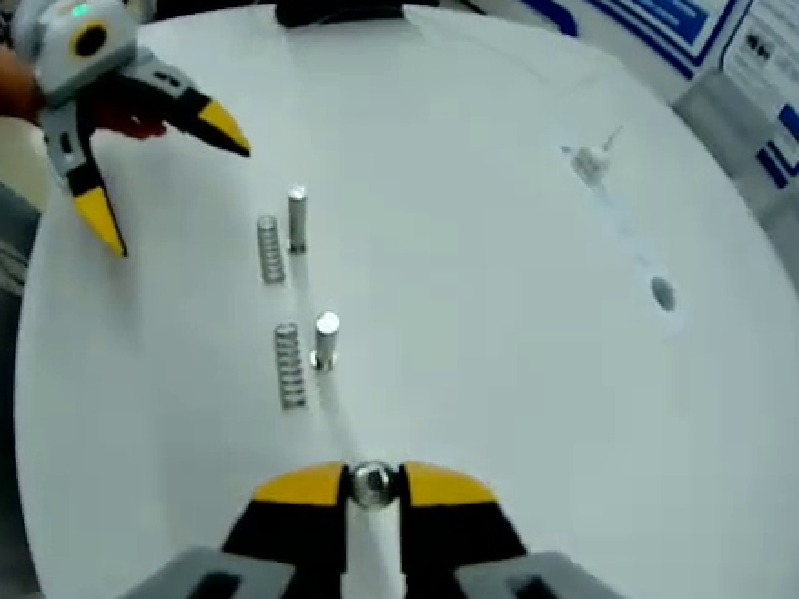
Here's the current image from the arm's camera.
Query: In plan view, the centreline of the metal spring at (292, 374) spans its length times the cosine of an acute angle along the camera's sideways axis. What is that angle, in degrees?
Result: 77 deg
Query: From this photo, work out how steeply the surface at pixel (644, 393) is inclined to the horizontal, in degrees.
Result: 0 deg
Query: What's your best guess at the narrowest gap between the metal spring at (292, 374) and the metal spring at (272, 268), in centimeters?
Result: 3.5 centimeters
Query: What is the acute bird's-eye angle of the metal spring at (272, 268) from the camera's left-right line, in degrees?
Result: 72 deg
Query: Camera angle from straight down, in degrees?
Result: 31 deg
